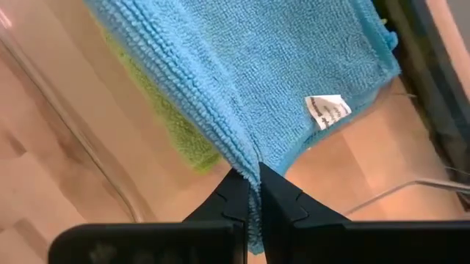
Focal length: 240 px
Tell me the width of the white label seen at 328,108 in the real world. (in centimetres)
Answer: 2.3 cm
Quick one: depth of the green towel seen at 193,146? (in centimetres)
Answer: 16.9 cm
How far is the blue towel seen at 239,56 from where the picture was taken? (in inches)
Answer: 5.8 in
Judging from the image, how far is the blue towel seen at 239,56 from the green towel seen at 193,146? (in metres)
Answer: 0.069 m
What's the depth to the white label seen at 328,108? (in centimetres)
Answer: 16.0 cm
